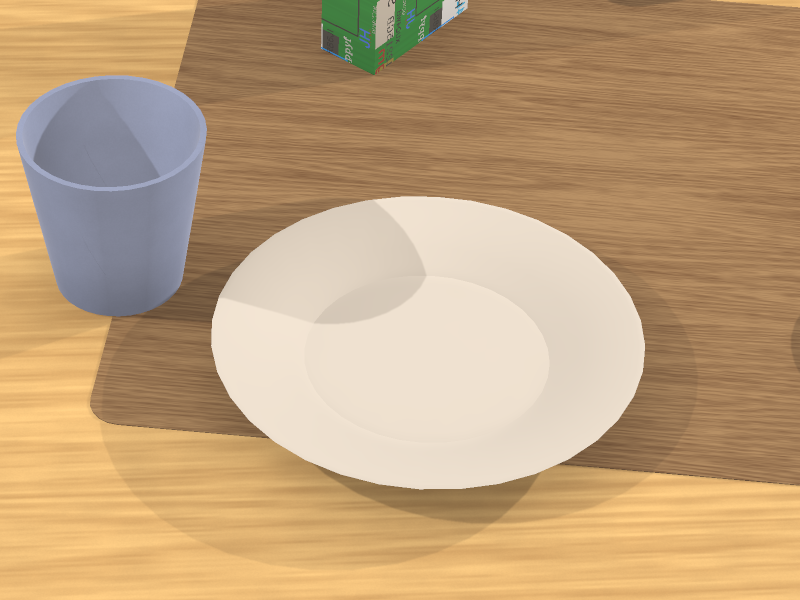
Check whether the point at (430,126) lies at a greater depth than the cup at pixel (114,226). Yep
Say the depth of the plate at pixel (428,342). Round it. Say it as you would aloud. One hundred sixteen centimetres
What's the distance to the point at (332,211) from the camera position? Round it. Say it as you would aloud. One hundred twenty-one centimetres
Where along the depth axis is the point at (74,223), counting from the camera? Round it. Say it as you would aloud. One hundred thirteen centimetres
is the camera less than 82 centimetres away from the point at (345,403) Nope
